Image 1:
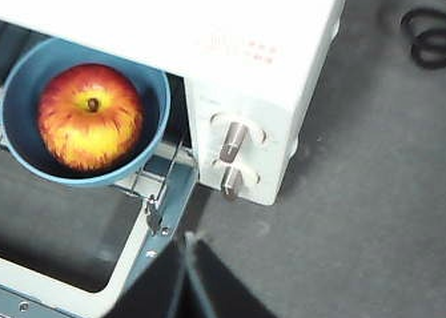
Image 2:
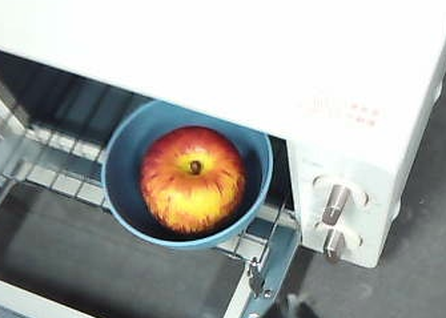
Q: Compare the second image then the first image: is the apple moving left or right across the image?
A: left
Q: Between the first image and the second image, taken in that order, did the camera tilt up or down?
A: up
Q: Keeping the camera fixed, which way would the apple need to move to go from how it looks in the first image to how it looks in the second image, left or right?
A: right
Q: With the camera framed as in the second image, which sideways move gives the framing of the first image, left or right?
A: right
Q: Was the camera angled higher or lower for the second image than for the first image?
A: higher
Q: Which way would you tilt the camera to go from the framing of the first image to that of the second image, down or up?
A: up
